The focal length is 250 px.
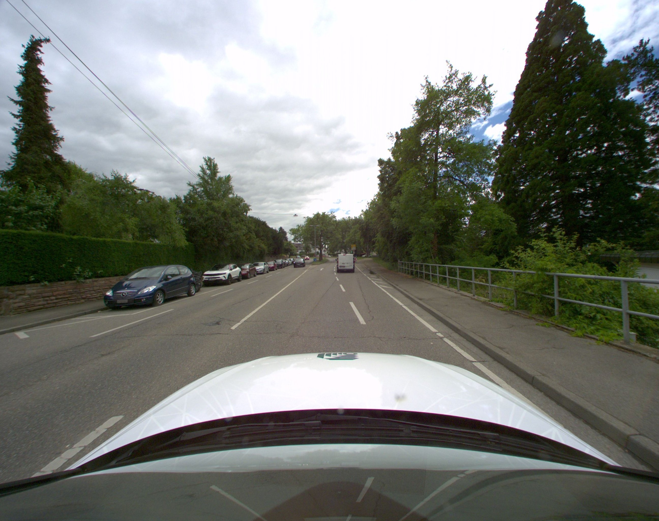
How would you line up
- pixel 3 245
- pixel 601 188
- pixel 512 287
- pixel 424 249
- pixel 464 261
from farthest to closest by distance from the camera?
pixel 601 188, pixel 424 249, pixel 464 261, pixel 3 245, pixel 512 287

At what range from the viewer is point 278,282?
16862 millimetres

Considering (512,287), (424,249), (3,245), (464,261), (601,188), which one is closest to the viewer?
(512,287)

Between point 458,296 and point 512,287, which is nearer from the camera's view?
point 512,287

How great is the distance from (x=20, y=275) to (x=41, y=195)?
3536 mm

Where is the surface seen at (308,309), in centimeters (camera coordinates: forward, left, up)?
(748, 79, -152)

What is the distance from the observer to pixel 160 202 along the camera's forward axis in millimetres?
16674

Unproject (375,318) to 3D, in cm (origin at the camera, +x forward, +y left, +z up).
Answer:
(643, -108, -153)

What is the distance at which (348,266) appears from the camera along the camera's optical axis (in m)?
24.7

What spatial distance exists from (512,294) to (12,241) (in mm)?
15342

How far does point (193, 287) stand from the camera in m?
12.3

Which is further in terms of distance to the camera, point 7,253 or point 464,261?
point 464,261

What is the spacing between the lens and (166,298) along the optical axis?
10.3 metres

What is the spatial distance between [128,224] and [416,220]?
17031 mm

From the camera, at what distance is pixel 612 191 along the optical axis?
66.4 feet

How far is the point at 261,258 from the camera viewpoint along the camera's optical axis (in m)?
42.9

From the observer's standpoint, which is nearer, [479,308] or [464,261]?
[479,308]

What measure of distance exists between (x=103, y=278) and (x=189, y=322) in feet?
27.8

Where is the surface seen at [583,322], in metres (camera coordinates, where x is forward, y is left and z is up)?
(4.51, -4.57, -1.15)

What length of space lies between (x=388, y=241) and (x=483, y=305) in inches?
691

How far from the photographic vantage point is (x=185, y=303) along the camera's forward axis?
978 cm

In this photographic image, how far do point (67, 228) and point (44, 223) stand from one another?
89 cm

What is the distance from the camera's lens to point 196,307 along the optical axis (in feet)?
28.0
